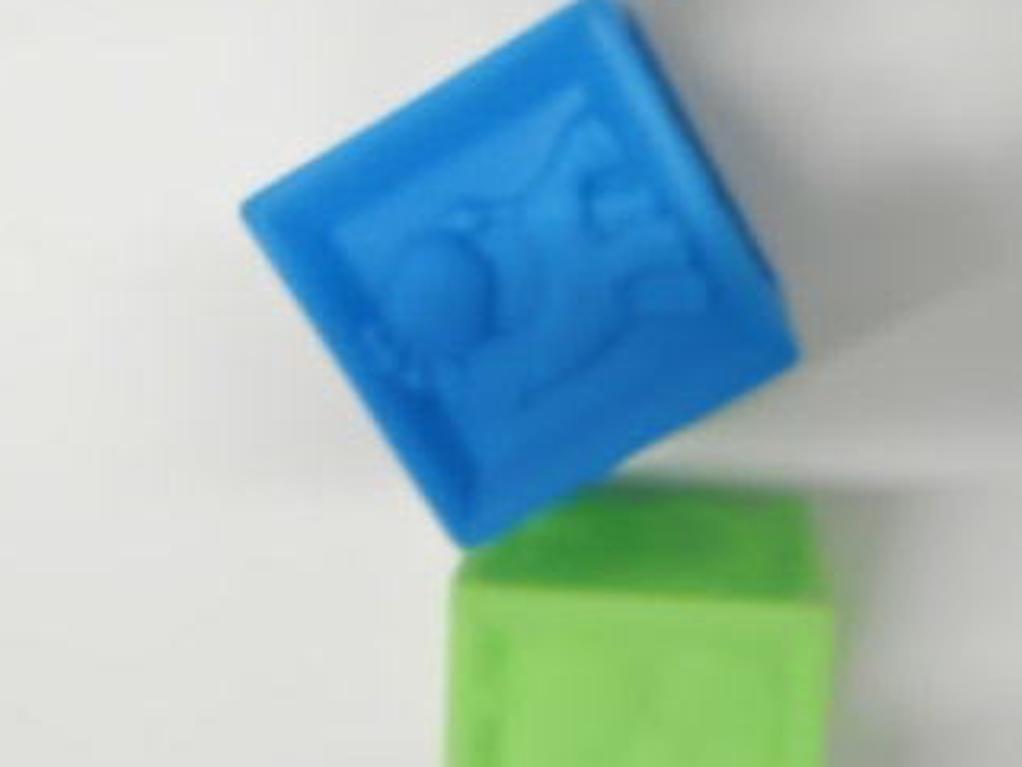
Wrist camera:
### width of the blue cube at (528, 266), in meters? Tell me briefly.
From the image, the width of the blue cube at (528, 266) is estimated at 0.053 meters.

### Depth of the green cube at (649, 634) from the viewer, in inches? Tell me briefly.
The camera is separated from the green cube at (649, 634) by 8.7 inches.

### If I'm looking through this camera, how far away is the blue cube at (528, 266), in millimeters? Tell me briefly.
The blue cube at (528, 266) is at a depth of 210 millimeters.

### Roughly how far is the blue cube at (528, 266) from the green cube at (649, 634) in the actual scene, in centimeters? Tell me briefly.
distance from the blue cube at (528, 266) to the green cube at (649, 634) is roughly 5.2 centimeters

